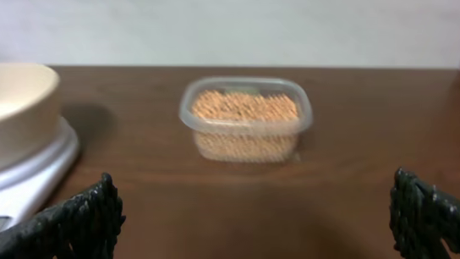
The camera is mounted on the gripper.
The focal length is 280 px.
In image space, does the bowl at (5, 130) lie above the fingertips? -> yes
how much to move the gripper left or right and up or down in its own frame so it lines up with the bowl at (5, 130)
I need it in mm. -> left by 224; down by 53
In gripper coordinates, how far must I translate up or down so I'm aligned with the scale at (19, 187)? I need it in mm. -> down by 121
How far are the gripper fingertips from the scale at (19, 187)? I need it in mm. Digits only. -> 303
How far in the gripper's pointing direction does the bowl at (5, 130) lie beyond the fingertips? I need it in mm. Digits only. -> 142
